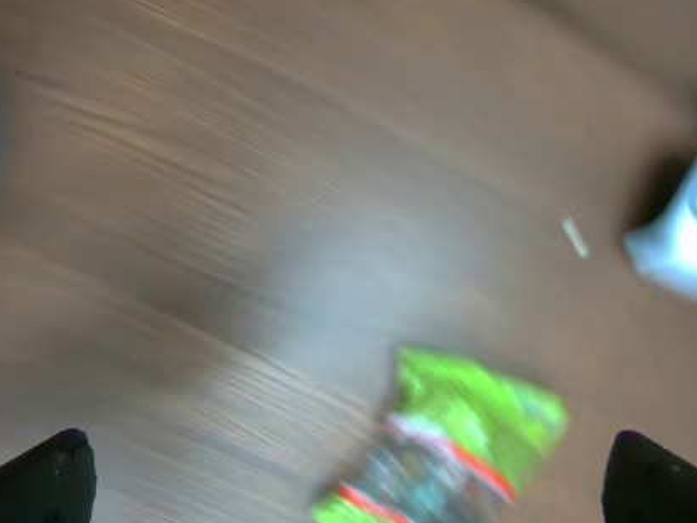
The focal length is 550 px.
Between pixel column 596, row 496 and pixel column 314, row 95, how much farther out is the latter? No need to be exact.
14 inches
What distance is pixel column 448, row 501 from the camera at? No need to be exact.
17 inches
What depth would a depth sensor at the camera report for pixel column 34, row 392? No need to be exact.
16 inches
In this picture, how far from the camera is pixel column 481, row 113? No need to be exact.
19 inches
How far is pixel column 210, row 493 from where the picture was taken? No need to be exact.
16 inches
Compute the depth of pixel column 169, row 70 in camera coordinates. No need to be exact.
17 inches
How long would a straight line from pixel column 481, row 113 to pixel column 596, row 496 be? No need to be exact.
17 inches
